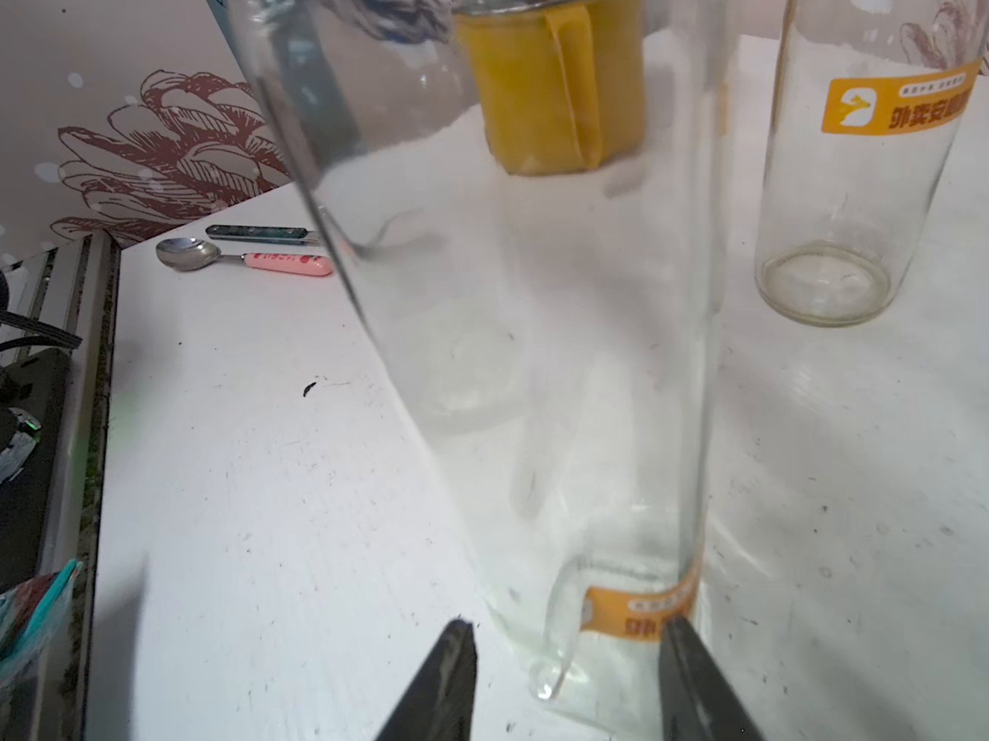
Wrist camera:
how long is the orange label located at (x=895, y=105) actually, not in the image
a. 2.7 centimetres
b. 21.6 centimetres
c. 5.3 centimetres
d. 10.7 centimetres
c. 5.3 centimetres
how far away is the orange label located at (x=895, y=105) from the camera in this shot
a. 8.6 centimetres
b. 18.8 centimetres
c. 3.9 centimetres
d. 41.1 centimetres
b. 18.8 centimetres
